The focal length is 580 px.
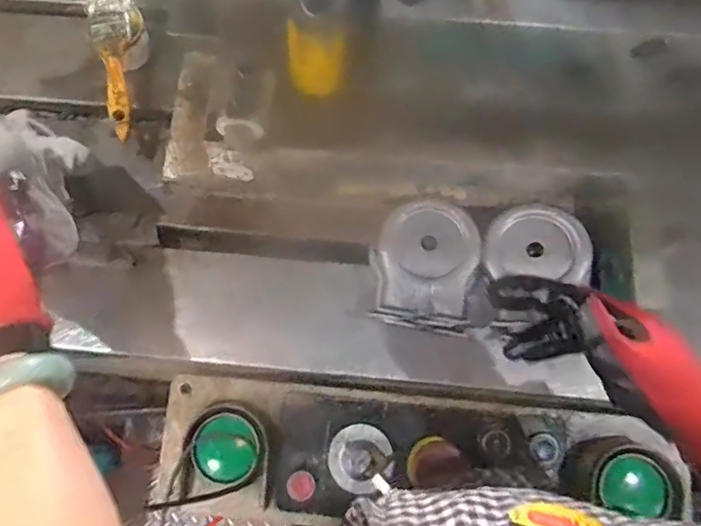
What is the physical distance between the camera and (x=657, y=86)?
45.3 cm

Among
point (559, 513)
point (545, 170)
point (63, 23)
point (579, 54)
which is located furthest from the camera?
point (63, 23)

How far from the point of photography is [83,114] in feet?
2.230

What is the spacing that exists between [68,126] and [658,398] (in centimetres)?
65.2

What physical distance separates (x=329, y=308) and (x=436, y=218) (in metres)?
0.144

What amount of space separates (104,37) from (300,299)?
1.205 ft

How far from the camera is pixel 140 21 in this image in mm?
640

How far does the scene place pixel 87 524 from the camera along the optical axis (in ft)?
1.126

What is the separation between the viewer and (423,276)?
56.2 centimetres

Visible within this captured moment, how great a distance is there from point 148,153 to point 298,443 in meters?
0.362

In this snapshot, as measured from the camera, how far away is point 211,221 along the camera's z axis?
0.624m

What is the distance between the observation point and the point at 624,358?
38.4 centimetres

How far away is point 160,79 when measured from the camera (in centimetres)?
67.9

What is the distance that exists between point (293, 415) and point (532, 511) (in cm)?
35.0

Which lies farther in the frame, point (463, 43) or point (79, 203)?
point (79, 203)

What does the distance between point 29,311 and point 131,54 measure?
0.370 metres

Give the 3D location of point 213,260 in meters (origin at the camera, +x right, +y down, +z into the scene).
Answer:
(-0.149, -0.003, 0.609)

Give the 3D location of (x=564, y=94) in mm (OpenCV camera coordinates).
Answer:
(166, -134, 463)

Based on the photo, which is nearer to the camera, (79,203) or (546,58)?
(546,58)

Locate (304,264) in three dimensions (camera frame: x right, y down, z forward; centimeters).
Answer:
(-5.1, 0.1, 61.5)

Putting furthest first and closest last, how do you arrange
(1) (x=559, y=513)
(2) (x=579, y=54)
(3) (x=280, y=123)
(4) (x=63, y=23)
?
(4) (x=63, y=23), (3) (x=280, y=123), (2) (x=579, y=54), (1) (x=559, y=513)

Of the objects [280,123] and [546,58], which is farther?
[280,123]

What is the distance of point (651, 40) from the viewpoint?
16.14 inches
